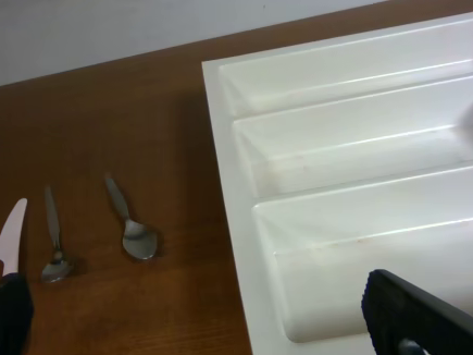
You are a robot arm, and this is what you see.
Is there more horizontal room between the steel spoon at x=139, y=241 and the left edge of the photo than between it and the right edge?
No
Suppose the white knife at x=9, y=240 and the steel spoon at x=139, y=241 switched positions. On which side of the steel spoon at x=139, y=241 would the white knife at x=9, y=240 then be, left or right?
Right
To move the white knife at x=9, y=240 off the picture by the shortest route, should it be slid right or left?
Left
